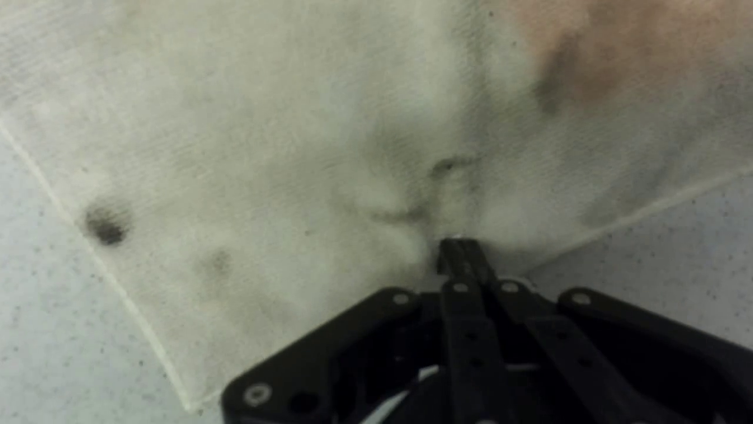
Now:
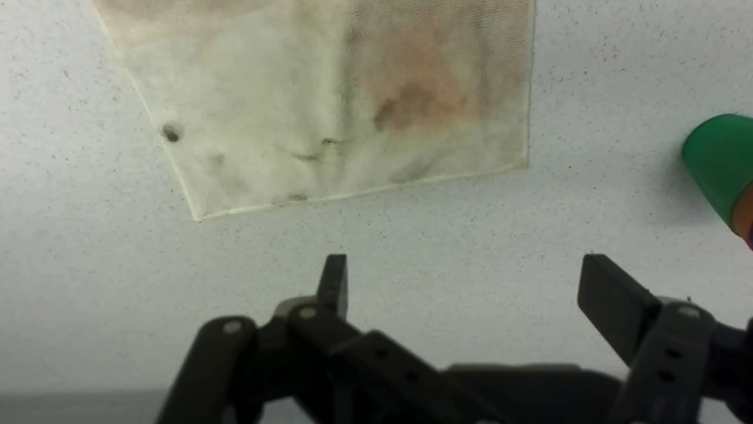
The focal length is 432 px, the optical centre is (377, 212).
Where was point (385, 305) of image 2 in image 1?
out of view
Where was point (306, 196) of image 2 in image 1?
hidden
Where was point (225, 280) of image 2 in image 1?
out of view
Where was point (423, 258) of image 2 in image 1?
hidden
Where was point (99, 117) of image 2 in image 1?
out of view
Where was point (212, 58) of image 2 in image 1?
[164, 31]
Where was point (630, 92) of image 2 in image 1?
out of view
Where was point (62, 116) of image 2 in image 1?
out of view
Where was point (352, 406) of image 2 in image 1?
on the gripper
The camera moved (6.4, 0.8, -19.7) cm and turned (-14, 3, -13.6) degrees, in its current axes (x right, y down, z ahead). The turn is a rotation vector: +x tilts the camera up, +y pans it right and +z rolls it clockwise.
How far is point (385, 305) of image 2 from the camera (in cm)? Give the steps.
In image 1: out of view, so can't triangulate
Estimated depth ≈ 46.7 cm
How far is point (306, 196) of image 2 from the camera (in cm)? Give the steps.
In image 1: hidden, so can't triangulate
Estimated depth ≈ 38.3 cm
